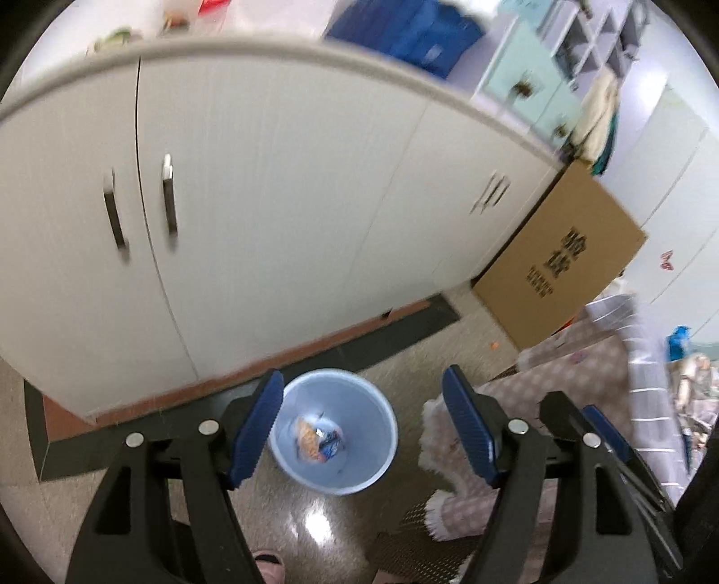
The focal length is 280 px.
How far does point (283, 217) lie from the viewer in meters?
0.38

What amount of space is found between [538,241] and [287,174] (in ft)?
3.57

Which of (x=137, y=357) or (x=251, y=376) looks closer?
(x=137, y=357)

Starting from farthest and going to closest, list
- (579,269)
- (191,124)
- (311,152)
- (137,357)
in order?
(579,269) → (137,357) → (311,152) → (191,124)

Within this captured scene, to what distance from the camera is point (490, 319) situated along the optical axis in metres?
1.25

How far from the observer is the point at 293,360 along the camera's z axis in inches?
31.68

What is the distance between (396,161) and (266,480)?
0.76 m

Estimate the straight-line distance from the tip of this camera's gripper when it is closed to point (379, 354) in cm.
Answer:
81.2

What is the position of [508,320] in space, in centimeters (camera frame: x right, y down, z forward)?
(71.1, 10.4, 120.6)

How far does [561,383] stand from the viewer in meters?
0.27

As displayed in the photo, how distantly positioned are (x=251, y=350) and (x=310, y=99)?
0.58 meters

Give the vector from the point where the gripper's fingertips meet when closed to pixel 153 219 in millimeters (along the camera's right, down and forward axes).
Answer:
(-245, -129, 117)

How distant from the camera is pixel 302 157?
12.29 inches

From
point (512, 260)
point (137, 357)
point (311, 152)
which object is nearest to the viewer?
point (311, 152)

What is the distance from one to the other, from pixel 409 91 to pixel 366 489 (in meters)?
0.87

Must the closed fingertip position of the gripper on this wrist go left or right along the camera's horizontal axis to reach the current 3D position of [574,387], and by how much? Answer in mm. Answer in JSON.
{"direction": "right", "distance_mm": 262}

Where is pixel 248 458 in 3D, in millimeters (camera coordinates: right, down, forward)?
(-34, 48, 68)

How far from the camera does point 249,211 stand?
0.33 m

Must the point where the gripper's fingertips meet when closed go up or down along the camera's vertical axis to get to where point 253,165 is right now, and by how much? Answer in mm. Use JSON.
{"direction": "up", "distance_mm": 192}

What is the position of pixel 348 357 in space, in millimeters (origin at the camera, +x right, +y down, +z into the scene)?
(-41, 189, 878)

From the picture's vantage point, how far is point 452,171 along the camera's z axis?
0.50 m

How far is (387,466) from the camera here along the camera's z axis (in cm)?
44.9

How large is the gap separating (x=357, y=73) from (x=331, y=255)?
33.7cm

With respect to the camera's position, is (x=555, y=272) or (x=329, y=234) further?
(x=555, y=272)

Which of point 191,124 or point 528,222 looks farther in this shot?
point 528,222

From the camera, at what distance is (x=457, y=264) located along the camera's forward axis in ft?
3.25

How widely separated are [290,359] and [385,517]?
1.803ft
